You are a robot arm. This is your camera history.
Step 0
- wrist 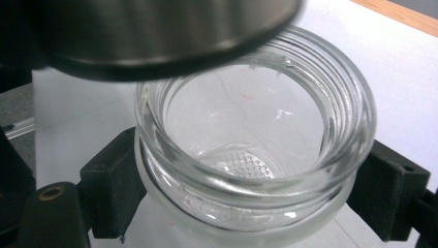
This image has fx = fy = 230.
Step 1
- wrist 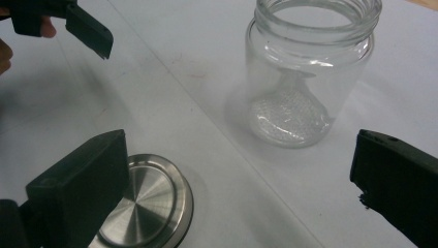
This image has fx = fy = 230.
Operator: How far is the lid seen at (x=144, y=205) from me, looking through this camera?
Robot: 145 millimeters
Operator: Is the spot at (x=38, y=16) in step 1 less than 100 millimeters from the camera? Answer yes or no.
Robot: no
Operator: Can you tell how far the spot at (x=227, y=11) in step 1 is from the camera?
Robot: 311 millimeters
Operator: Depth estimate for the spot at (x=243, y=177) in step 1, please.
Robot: 169 millimeters
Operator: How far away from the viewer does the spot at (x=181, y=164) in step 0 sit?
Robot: 77 millimeters
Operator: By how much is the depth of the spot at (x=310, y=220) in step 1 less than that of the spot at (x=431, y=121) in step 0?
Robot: 71 millimeters
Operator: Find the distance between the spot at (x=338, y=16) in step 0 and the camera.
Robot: 352 millimeters
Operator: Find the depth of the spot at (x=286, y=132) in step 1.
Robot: 188 millimeters
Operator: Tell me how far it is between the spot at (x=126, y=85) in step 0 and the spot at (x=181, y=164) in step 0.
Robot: 227 millimeters
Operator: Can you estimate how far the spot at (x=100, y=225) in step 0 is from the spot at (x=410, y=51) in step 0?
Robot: 383 millimeters
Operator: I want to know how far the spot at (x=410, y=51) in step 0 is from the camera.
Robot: 290 millimeters
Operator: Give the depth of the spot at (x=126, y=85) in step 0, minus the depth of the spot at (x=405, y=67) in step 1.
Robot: 54 millimeters
